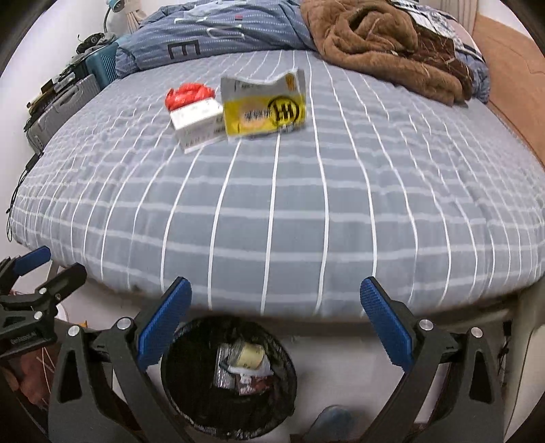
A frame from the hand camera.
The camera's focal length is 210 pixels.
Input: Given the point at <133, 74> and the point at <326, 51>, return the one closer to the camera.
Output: The point at <326, 51>
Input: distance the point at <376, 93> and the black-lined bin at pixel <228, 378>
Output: Roughly 0.83 m
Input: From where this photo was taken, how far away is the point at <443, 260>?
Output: Roughly 0.16 m
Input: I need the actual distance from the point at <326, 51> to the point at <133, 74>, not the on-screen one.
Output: Roughly 0.91 m
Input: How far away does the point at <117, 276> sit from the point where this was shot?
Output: Roughly 0.18 m
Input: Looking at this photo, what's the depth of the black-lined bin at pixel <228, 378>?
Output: Roughly 0.47 m
